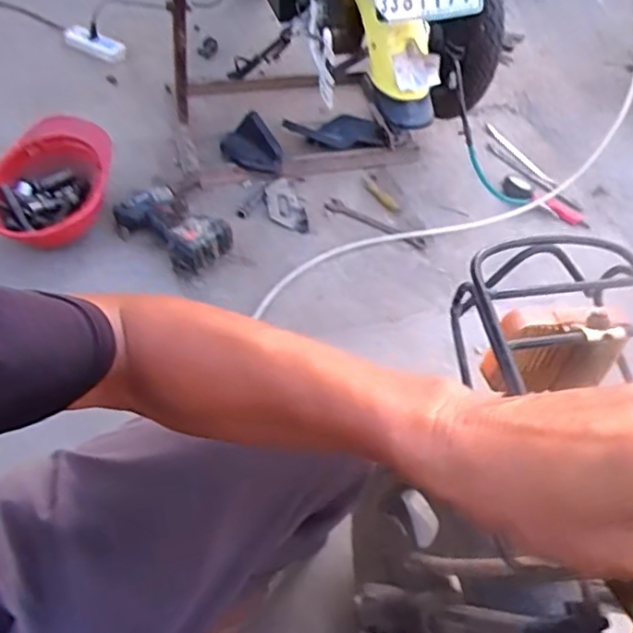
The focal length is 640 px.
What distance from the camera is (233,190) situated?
1.454 meters

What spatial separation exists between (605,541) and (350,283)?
1106 mm

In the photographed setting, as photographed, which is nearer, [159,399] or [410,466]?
[410,466]

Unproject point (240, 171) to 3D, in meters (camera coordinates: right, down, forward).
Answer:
(-0.176, -0.336, 1.471)

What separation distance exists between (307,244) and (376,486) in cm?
72.3

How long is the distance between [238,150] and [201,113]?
21.2cm

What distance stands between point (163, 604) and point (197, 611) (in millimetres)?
30

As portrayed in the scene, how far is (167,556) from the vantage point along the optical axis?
53.1cm

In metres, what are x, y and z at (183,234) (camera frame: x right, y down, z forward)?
(-0.258, -0.159, 1.229)

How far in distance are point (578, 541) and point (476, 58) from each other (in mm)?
1355

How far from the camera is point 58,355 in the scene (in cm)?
33.2

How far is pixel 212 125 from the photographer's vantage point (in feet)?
5.204

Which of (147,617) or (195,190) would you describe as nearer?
(147,617)

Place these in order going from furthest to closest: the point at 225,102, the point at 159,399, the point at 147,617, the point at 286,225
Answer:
the point at 225,102
the point at 286,225
the point at 147,617
the point at 159,399

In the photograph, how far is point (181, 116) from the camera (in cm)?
156.5

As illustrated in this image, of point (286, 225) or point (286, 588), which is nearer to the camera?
point (286, 588)

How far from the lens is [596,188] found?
1.579 meters

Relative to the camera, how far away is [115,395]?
42.3 centimetres

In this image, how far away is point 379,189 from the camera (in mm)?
1483

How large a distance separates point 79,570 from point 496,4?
133.3 cm

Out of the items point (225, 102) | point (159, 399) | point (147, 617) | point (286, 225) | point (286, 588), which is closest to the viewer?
point (159, 399)

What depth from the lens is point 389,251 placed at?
1.406 m

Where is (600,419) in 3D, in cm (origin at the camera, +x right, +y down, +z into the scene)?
(11.9, 4.3, 27.0)
